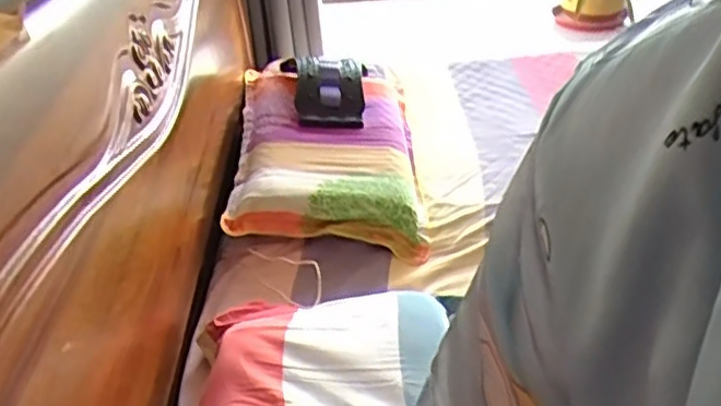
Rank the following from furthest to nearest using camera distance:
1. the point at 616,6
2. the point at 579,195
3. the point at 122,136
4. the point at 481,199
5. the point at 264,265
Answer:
the point at 616,6 → the point at 481,199 → the point at 264,265 → the point at 122,136 → the point at 579,195

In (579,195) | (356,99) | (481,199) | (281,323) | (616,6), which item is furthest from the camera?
(616,6)

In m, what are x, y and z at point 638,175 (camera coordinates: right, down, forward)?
(0.078, -0.008, 0.203)

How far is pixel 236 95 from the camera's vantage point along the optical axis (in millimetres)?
1877

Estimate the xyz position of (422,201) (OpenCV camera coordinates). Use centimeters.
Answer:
(13.1, -0.3, 154.3)

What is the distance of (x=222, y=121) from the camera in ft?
5.394

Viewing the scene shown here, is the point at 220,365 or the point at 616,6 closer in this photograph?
the point at 220,365

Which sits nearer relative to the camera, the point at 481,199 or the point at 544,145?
the point at 544,145

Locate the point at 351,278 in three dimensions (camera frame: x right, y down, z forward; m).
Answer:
(-0.018, 0.143, 1.367)

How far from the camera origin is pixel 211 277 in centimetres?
139.2

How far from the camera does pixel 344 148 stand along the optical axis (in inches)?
63.81

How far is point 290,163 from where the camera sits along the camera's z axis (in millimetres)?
1554

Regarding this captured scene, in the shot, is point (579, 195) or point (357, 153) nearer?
point (579, 195)

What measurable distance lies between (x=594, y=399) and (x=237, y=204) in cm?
125.5

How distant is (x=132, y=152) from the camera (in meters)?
1.034

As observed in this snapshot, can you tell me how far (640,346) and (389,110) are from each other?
1.648m

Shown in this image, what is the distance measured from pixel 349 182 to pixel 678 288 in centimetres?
130.1

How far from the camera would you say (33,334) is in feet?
2.298

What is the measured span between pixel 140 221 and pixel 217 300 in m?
0.342

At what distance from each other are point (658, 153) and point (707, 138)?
0.043ft

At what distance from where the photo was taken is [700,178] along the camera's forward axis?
19.1 cm

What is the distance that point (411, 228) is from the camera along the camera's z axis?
1.480 m

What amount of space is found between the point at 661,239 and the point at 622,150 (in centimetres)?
3.0
